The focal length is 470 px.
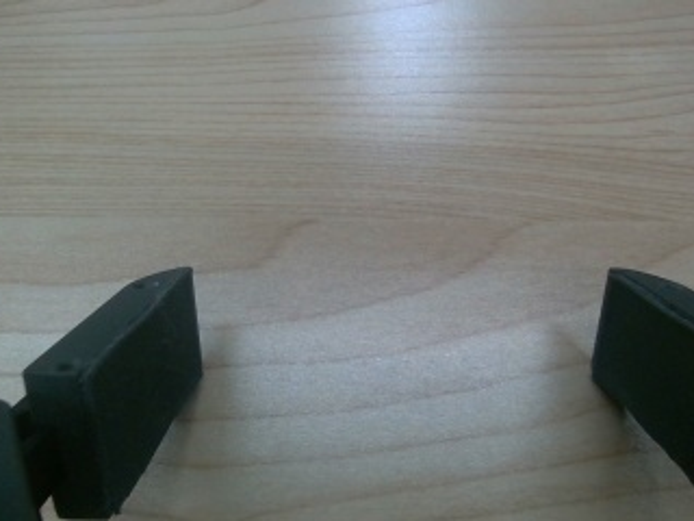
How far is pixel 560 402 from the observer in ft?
0.316

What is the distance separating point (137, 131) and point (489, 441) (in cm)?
12.1

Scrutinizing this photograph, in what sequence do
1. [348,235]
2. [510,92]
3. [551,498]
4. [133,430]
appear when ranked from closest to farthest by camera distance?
[133,430]
[551,498]
[348,235]
[510,92]

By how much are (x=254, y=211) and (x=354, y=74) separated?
0.056m

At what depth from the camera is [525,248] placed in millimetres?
113

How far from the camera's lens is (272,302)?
0.356 feet

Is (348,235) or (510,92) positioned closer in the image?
(348,235)

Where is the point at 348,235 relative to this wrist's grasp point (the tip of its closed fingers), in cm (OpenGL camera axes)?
(-1.1, 1.3, -0.4)

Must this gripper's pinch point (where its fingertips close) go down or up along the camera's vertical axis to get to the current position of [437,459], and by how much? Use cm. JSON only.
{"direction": "down", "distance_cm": 3.3}

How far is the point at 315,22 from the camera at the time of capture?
0.155 meters

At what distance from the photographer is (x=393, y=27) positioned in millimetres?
153

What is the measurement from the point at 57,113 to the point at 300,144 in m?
0.073

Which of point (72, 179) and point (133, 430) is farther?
point (72, 179)

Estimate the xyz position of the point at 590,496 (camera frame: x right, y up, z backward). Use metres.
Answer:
(0.046, -0.045, -0.088)

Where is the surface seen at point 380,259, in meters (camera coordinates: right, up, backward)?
(0.008, 0.000, -0.113)

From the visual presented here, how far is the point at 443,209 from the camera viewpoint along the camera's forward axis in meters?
0.119

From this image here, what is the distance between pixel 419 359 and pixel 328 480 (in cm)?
3.0

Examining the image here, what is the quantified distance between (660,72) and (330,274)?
0.121 metres

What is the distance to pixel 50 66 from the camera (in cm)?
14.8

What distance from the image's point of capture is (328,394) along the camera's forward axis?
0.098m

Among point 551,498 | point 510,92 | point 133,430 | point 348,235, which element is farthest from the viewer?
point 510,92

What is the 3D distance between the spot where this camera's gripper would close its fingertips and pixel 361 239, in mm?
14

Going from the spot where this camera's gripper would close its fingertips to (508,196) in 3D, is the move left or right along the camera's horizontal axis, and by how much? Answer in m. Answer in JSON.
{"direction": "right", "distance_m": 0.030}

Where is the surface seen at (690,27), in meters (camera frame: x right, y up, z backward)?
(0.113, 0.076, -0.151)

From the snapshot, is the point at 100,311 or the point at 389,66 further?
the point at 389,66

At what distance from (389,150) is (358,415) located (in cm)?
7.0

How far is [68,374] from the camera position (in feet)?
0.187
